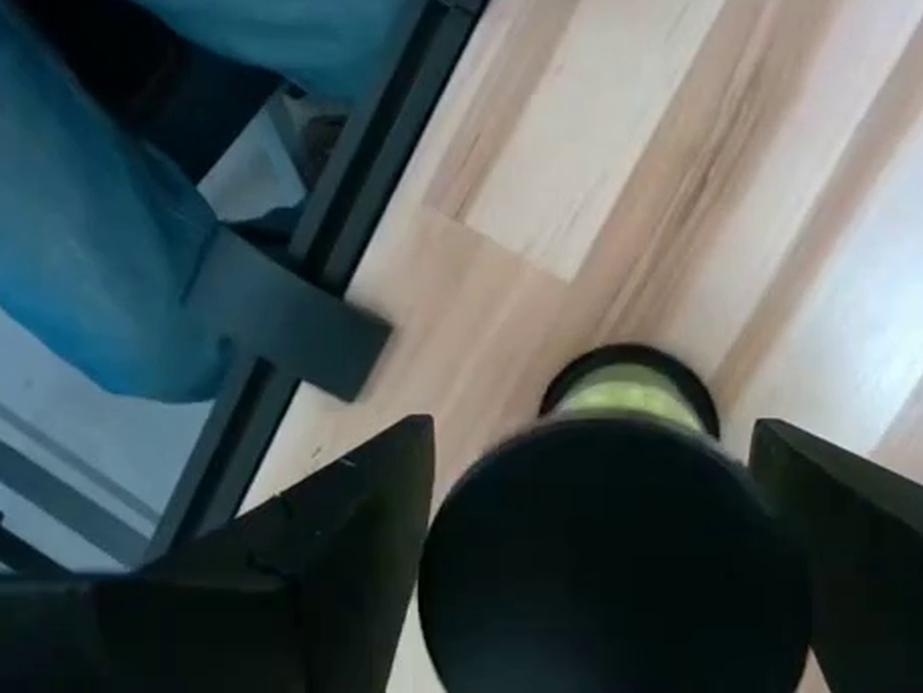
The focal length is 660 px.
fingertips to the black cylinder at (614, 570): 3.8 cm
